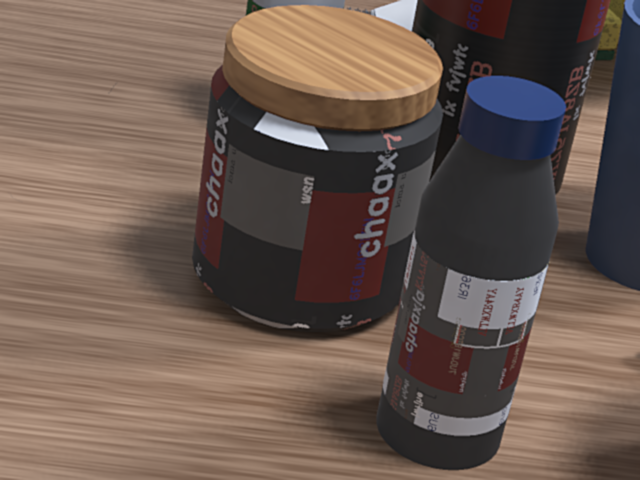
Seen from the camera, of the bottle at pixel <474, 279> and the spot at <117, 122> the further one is the spot at <117, 122>.
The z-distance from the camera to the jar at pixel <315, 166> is 47.5 cm.
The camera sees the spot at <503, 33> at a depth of 56.7 cm.
